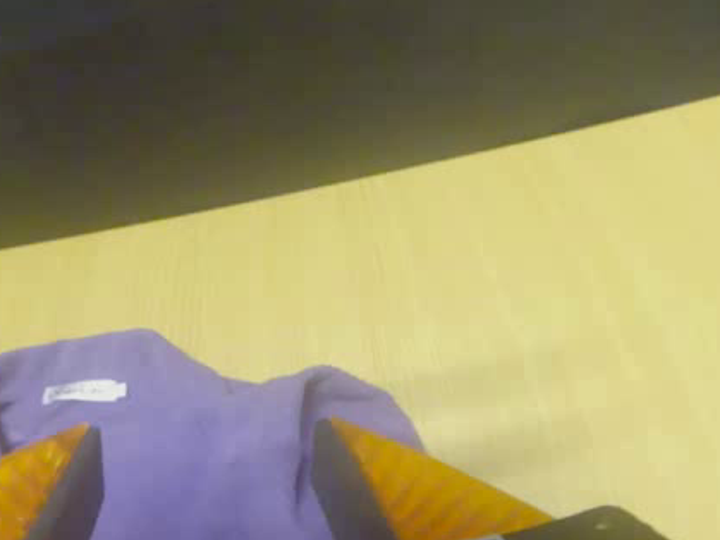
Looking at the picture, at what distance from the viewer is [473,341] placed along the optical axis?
30.9 cm

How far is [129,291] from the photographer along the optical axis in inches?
14.26

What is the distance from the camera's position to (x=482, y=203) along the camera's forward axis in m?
0.38

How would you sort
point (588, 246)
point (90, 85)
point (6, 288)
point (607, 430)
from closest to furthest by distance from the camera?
point (607, 430), point (90, 85), point (588, 246), point (6, 288)

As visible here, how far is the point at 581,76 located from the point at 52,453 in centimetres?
40.3

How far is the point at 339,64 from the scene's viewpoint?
32.0 cm

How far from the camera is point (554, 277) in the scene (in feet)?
1.08

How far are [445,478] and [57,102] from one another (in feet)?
1.08

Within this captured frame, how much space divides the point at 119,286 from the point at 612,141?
39.5 centimetres

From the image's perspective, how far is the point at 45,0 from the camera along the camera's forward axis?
23.9cm

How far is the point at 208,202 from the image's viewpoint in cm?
40.4

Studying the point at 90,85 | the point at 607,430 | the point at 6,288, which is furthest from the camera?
the point at 6,288

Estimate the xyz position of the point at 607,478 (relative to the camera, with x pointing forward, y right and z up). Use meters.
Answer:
(0.242, 0.132, -0.121)

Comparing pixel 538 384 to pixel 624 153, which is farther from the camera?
pixel 624 153

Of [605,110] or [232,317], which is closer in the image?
[232,317]

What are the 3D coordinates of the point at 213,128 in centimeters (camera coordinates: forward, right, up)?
(34.5, -9.5, 10.7)

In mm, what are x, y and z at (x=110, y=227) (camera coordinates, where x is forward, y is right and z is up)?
(409, -199, 36)

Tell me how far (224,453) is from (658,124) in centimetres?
41.6

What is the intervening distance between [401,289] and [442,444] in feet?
0.37

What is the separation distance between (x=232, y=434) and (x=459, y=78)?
0.28 metres

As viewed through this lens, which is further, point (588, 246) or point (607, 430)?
point (588, 246)

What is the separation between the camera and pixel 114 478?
0.25m

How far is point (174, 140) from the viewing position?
347mm
